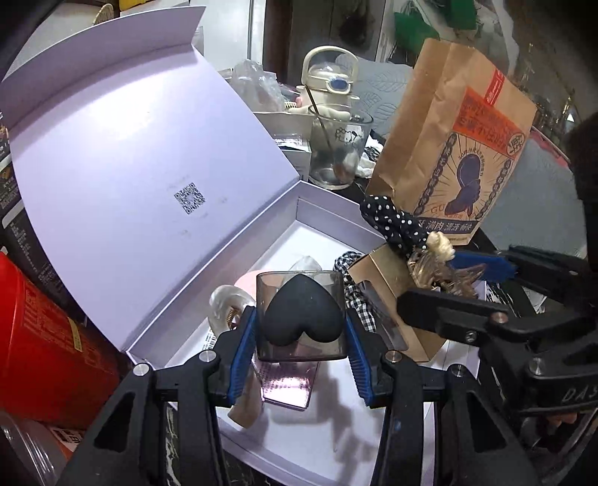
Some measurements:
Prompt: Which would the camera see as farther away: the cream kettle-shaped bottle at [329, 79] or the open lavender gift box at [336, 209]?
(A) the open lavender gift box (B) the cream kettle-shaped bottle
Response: B

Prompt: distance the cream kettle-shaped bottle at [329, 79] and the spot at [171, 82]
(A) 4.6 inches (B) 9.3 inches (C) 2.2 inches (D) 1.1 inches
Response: B

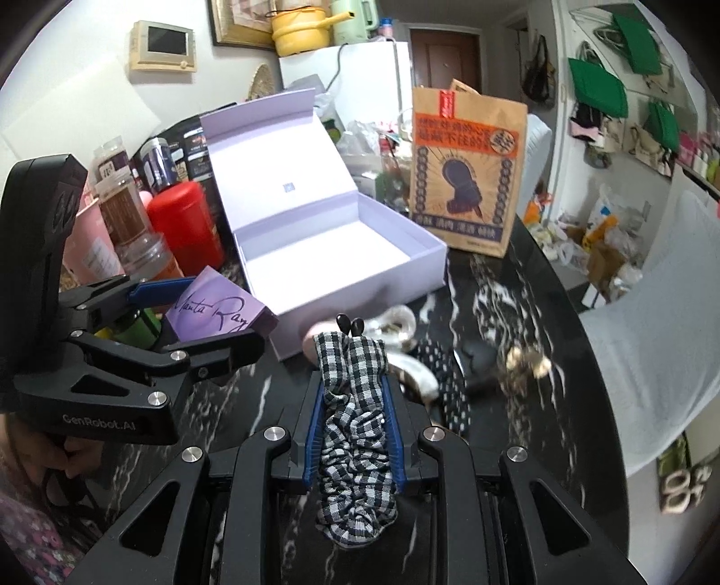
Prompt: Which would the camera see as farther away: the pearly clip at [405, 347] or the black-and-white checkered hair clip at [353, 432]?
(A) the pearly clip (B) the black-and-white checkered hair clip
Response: A

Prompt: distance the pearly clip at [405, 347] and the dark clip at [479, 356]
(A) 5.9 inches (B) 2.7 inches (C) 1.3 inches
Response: B

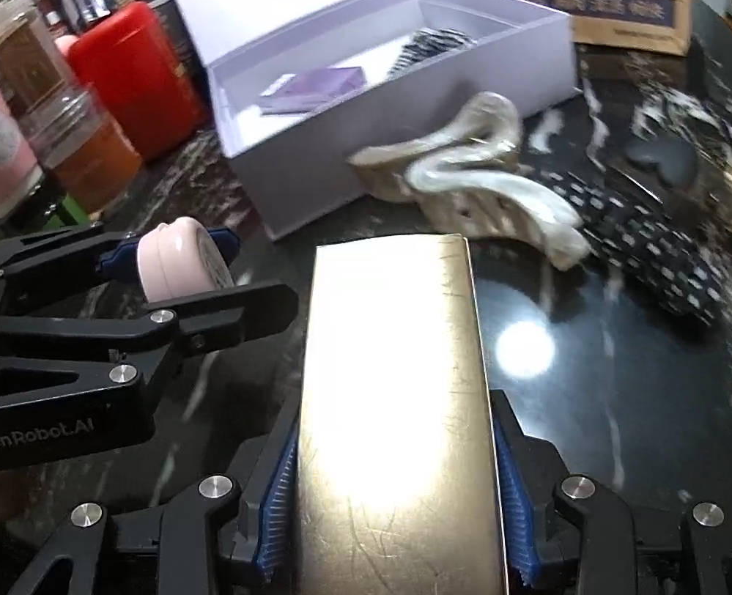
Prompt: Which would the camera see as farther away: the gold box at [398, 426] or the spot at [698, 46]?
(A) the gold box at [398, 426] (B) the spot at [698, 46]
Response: B

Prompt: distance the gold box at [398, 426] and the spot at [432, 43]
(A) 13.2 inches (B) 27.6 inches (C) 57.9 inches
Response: A

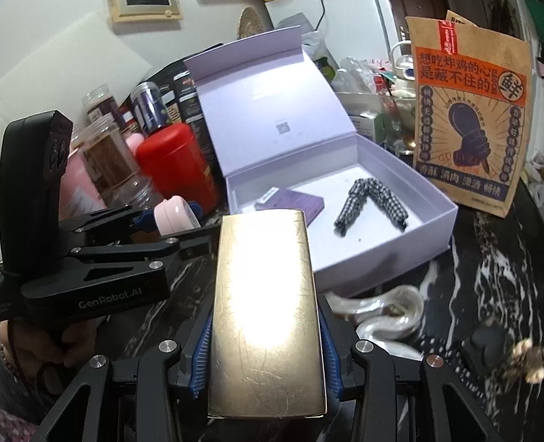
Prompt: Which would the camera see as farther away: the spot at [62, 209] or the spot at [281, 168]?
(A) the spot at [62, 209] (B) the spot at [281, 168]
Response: B

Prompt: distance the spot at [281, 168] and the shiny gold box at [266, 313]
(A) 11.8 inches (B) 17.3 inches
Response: A

